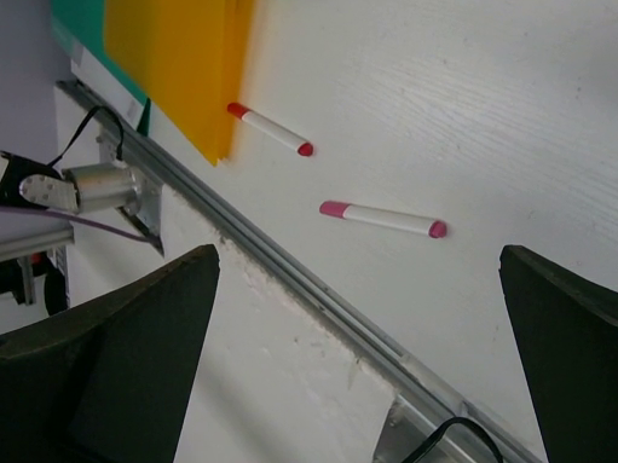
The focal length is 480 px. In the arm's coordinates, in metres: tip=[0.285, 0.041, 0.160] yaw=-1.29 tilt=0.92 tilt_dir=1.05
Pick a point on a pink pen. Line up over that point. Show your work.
Pink pen: at (382, 218)
Spot straight below the gripper: (561, 170)
Gap right in the image ≈ -0.132 m
Gap up in the image ≈ -0.054 m
Image right, in the arm's axes = (cos(yaw), sin(yaw)) = (cos(-1.29), sin(-1.29)) = (0.277, -0.961)
Image up, in the arm's axes = (-sin(yaw), cos(yaw)) = (0.961, 0.277)
Move = gap right × image right + gap up × image up = -0.132 × (0.277, -0.961) + (-0.054) × (0.961, 0.277) = (-0.088, 0.112) m
New position = tip + move = (0.285, 0.041) + (-0.088, 0.112) = (0.197, 0.153) m
Distance to move = √((-0.088)² + 0.112²) = 0.142 m
Lined up to begin with (within 0.02 m)? 0.142 ≥ 0.02, so no
